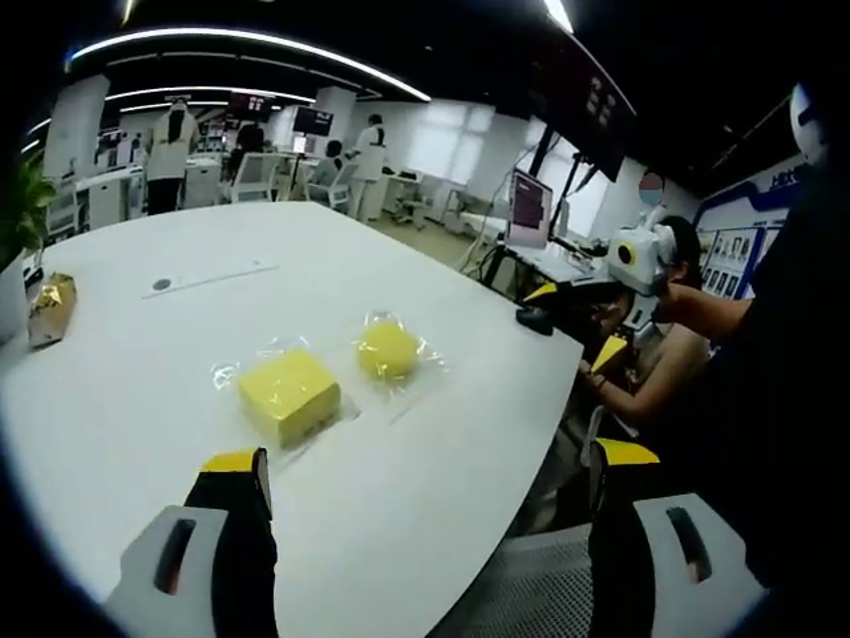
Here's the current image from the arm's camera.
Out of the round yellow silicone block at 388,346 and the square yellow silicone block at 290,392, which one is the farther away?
It would be the round yellow silicone block.
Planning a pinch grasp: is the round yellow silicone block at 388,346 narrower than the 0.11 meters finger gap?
Yes
